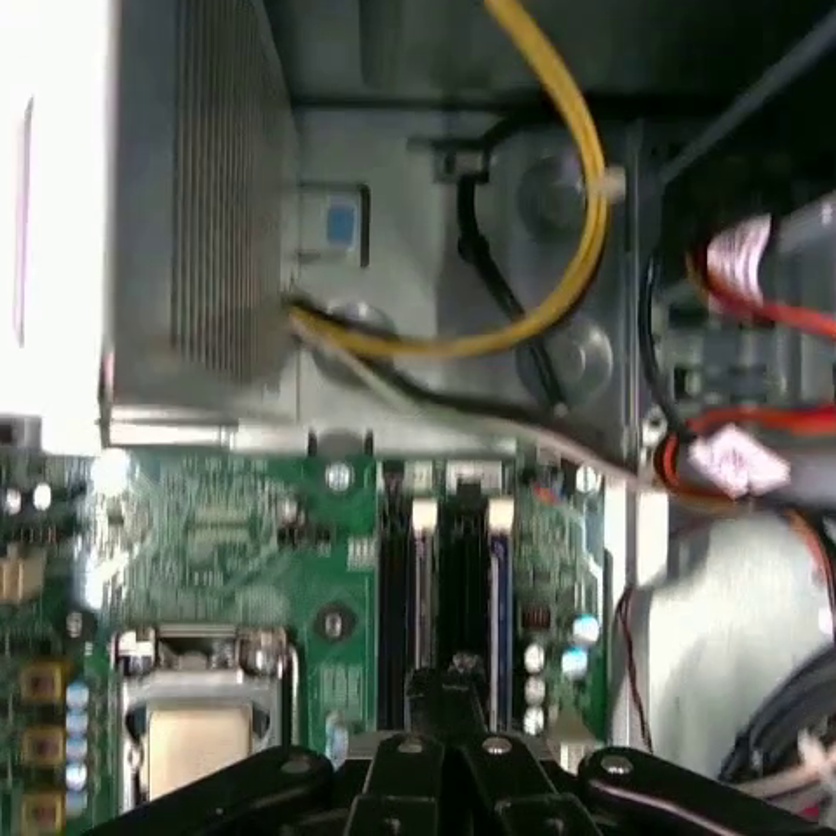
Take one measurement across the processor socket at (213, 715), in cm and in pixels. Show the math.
Actual size ≈ 5.1 cm
Edge pixels: (118, 719), (297, 712)
Size in the image = √((297 - 118)² + (719 - 712)²) = 179 px
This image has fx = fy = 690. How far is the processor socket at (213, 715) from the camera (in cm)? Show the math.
Depth = focal length × actual size / size in the image = 690 × 5.1 / 179 = 19.7 cm
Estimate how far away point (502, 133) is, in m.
0.215
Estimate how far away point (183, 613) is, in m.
0.202
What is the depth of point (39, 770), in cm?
19.7
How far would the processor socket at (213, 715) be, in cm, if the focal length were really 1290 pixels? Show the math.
Depth = focal length × actual size / size in the image = 1290 × 5.1 / 179 = 36.8 cm
